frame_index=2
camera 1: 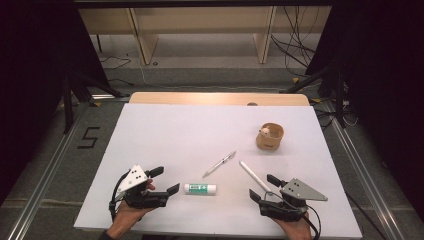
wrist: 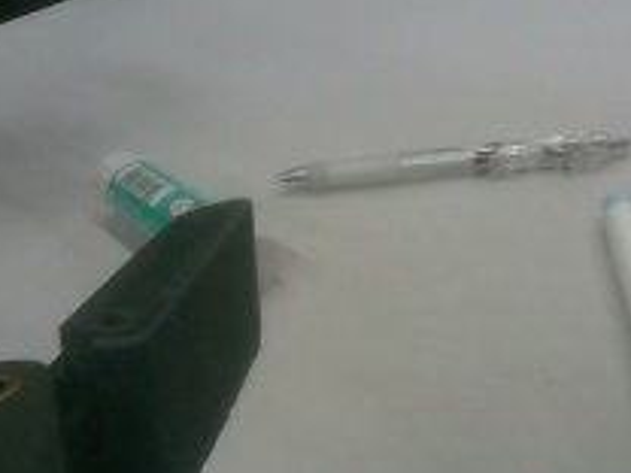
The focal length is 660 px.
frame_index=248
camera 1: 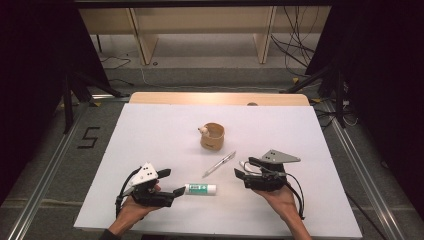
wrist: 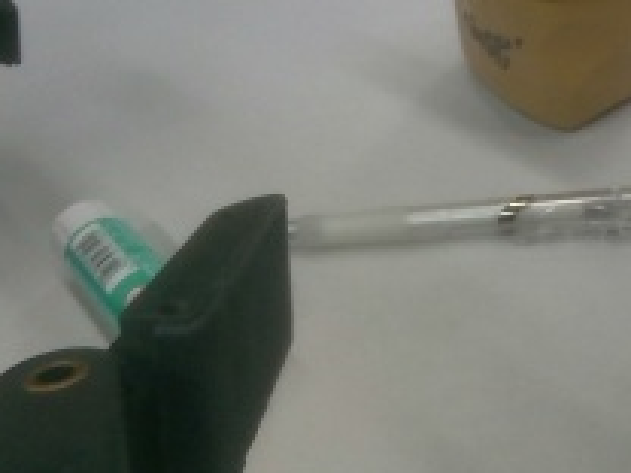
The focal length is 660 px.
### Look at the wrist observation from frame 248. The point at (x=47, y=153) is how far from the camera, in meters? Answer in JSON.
{"estimate_m": 0.319}

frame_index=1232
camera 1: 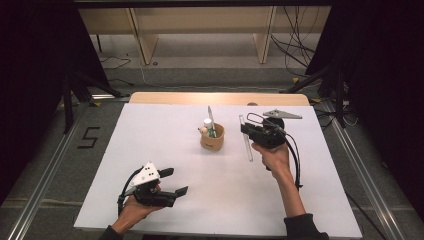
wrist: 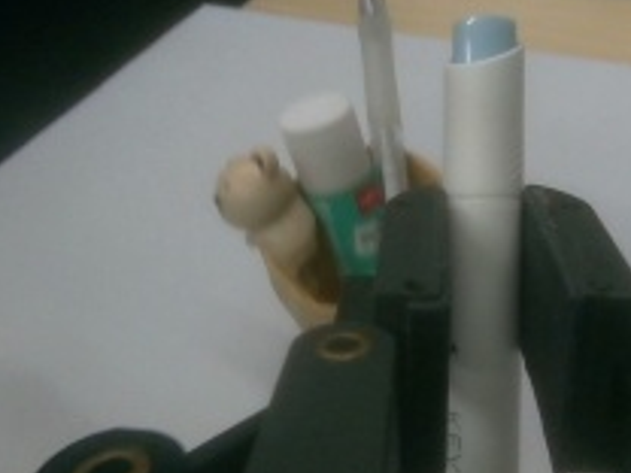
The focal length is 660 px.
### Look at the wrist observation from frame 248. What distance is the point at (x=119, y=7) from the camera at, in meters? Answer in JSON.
{"estimate_m": 0.401}

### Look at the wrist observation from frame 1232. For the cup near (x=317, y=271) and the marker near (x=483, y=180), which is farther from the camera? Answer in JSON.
{"estimate": "cup"}

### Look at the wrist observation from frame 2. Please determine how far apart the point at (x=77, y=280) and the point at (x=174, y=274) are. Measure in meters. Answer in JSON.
{"estimate_m": 0.203}

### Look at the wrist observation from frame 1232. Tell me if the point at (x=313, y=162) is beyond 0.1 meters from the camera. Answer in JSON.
{"estimate": true}

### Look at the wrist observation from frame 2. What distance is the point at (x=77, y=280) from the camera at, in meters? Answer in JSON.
{"estimate_m": 0.270}

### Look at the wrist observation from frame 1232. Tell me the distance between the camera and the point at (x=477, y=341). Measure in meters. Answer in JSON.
{"estimate_m": 0.085}

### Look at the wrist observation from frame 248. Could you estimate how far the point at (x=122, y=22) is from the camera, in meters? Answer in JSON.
{"estimate_m": 0.387}

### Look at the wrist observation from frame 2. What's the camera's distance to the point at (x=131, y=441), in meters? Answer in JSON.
{"estimate_m": 0.072}

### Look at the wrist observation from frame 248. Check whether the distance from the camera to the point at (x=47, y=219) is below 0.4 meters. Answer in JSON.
{"estimate": true}

